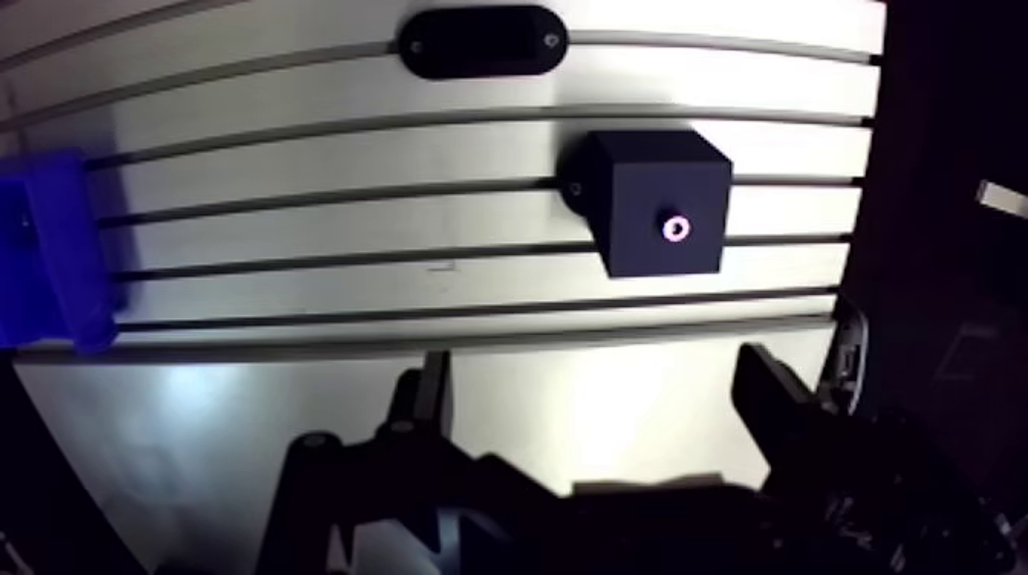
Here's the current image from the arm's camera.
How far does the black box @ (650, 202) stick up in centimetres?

7.8 centimeters

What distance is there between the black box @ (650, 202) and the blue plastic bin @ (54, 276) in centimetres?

40.8 centimeters

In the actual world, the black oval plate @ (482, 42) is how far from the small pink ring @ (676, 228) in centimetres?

16.3 centimeters

